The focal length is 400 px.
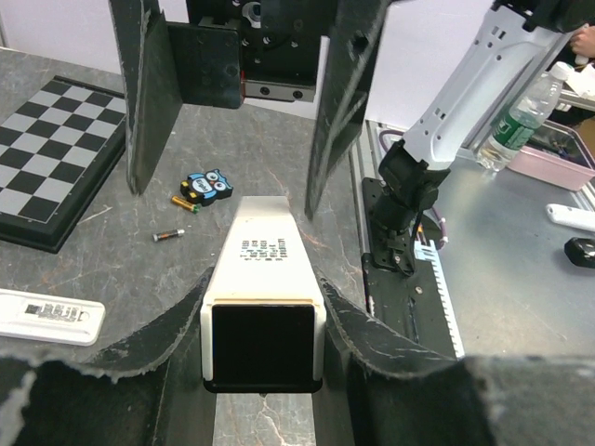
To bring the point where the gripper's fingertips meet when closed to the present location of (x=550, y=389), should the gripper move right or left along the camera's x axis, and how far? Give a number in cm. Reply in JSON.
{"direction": "right", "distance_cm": 3.4}

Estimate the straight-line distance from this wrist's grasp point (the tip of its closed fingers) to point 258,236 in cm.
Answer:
1.4

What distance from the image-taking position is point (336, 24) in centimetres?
18.2

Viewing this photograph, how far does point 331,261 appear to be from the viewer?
1.941 feet

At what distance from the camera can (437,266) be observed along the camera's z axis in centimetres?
64.3

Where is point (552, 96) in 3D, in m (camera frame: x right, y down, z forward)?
(0.471, -0.235, 0.773)

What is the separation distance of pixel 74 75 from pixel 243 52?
0.649 meters

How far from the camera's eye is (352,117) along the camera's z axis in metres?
0.210

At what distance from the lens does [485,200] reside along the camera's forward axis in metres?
0.806

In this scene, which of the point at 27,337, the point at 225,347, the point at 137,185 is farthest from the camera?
the point at 27,337

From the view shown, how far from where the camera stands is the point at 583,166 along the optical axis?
0.903 meters

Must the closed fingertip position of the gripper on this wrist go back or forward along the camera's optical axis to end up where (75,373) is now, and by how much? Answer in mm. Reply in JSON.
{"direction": "back", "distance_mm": 117}

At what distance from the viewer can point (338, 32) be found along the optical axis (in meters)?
0.181

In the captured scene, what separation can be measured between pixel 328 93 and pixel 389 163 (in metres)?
0.420

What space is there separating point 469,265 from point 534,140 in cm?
45.3

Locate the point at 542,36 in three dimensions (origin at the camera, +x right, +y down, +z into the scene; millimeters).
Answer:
(246, -188, 421)

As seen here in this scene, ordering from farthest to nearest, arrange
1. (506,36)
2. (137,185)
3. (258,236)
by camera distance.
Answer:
(506,36) → (137,185) → (258,236)

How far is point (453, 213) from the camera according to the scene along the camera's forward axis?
2.457 feet

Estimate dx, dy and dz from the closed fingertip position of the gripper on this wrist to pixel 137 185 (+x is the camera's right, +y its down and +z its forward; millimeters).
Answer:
(-70, -38, 52)

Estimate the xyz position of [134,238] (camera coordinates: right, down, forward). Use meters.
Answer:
(-0.218, 0.021, 0.521)

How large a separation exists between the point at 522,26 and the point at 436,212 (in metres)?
0.360

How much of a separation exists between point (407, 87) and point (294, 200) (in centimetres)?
37.9

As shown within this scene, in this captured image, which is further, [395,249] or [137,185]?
[395,249]

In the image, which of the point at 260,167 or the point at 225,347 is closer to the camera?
the point at 225,347

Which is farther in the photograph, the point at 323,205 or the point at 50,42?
the point at 50,42

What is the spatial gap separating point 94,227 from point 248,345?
19.96 inches

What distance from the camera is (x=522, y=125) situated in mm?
808
